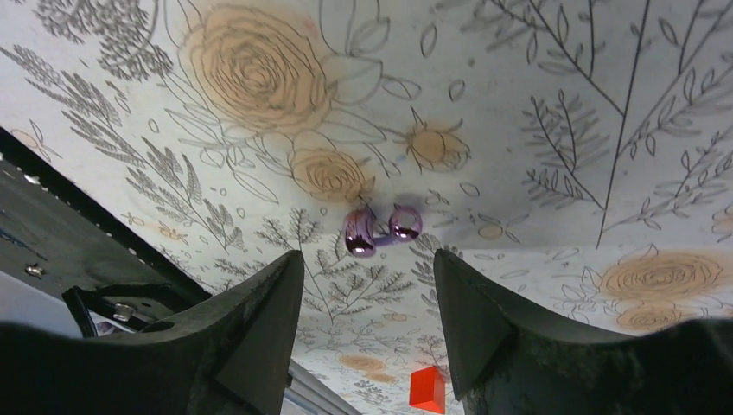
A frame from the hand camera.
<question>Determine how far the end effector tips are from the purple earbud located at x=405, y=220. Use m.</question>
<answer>approximately 0.024 meters</answer>
